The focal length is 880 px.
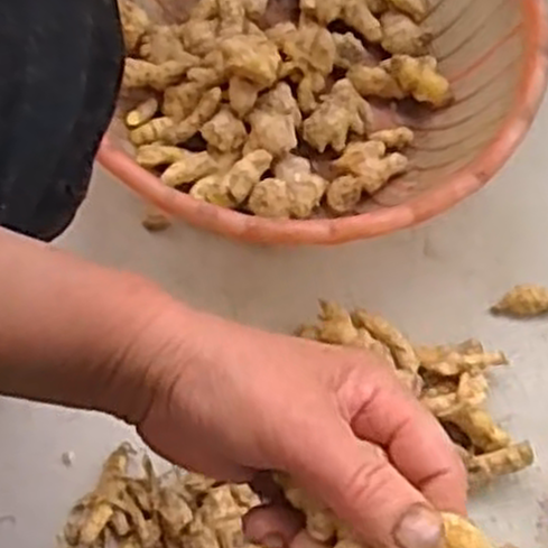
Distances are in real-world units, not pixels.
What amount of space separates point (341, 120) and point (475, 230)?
0.137 meters

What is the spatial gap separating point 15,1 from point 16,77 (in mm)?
30

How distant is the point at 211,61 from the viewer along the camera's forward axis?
27.12 inches

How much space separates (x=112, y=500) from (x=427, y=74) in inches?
16.08

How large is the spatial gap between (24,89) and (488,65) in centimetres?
44.6

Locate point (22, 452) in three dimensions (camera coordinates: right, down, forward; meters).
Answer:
(-0.179, 0.127, 0.626)

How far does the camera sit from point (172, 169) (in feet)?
2.198

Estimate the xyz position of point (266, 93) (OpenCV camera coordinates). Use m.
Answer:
(-0.006, -0.146, 0.706)

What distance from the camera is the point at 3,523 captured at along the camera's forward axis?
0.611 m

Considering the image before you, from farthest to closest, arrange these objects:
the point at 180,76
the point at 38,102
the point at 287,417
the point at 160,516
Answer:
the point at 180,76 → the point at 160,516 → the point at 38,102 → the point at 287,417

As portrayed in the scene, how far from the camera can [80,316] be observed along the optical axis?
0.951 ft

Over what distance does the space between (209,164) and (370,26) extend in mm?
190

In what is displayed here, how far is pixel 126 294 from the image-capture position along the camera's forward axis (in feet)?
0.969

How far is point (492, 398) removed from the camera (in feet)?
2.183

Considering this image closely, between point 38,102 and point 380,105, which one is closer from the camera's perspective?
point 38,102

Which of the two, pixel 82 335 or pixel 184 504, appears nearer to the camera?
pixel 82 335

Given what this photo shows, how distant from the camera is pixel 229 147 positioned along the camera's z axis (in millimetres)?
686

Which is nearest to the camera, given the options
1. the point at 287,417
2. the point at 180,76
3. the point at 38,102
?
the point at 287,417

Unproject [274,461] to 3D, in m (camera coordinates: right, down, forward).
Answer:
(0.000, 0.057, 0.278)

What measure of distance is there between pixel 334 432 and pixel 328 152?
455mm

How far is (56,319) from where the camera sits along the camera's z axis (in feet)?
0.949

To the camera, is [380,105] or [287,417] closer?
[287,417]

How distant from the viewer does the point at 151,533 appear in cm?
60.4
